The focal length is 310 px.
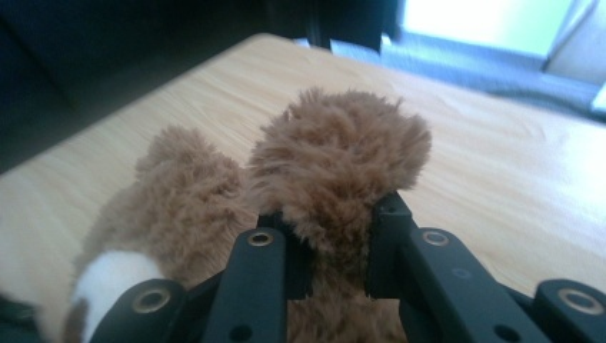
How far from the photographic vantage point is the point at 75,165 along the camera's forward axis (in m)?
0.368

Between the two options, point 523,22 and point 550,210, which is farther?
point 523,22

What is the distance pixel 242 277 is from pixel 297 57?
46.8 centimetres

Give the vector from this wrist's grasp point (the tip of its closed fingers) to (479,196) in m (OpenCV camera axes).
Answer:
(0.142, 0.015, 0.151)

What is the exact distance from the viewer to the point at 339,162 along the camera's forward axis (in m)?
0.083

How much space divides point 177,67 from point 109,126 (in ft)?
2.763

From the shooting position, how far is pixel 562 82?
1.449m

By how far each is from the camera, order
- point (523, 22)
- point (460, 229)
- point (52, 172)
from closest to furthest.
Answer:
point (460, 229)
point (52, 172)
point (523, 22)

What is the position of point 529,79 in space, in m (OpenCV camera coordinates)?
(1.102, -0.446, 1.496)

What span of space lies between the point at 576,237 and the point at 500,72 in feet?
5.419

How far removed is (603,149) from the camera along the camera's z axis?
281 mm

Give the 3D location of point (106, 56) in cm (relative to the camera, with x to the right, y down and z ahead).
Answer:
(-62.5, -36.6, 98.3)

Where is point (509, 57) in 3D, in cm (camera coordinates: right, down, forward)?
(109.9, -60.1, 163.5)

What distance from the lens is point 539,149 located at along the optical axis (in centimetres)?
29.1

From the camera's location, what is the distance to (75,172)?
14.09 inches

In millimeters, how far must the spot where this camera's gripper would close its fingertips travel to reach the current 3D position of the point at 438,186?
198

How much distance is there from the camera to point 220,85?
1.494ft

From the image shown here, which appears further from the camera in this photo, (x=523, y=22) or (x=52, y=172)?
(x=523, y=22)

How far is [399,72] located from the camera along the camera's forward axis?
415mm

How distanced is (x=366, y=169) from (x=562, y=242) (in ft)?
0.762

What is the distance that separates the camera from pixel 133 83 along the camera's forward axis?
107.2 cm

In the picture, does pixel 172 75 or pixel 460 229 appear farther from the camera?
pixel 172 75

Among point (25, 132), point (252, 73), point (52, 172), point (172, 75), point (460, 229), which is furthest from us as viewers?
point (172, 75)

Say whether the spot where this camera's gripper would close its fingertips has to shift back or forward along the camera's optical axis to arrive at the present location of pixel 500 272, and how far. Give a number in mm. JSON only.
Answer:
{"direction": "forward", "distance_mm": 105}

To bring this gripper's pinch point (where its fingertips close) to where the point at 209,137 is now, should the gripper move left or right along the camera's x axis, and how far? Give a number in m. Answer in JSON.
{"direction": "left", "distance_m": 0.119}

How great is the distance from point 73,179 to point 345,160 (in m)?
0.381

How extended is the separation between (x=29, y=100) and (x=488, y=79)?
1839mm
